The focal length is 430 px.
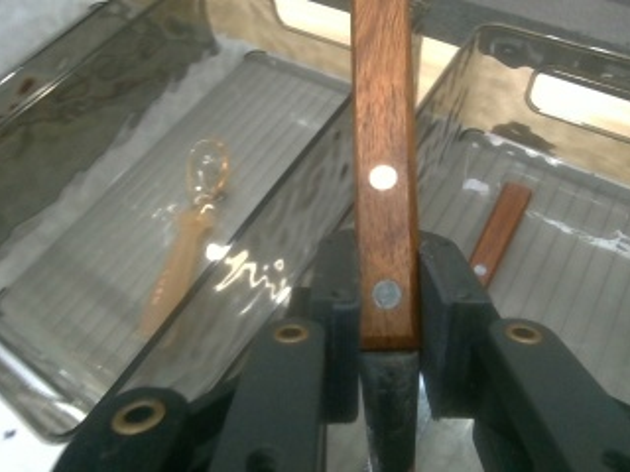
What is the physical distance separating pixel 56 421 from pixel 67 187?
135 millimetres

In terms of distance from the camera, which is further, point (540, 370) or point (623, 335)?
point (623, 335)

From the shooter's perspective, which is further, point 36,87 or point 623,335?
point 36,87

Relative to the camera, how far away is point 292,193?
0.636ft

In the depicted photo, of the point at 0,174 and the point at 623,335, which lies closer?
the point at 623,335

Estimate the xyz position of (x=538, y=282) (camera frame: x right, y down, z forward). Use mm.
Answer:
(120, 25, 222)

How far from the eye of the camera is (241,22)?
0.33 metres

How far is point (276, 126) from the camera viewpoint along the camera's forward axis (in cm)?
30.5

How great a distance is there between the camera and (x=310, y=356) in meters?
0.06

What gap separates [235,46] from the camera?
341 millimetres

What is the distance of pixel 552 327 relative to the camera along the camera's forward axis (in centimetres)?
20.9

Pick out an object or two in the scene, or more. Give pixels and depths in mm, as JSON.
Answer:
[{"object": "spoon", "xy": [188, 236], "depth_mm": 253}, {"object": "riveted handle", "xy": [382, 148], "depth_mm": 93}]

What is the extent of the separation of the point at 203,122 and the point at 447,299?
281 millimetres

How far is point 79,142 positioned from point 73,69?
0.04 metres

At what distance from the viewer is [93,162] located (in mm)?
282

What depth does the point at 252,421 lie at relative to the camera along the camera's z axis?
52 mm

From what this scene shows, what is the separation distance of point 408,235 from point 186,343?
117 millimetres

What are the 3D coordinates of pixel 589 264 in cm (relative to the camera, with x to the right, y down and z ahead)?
(15.0, 1.6, 22.2)
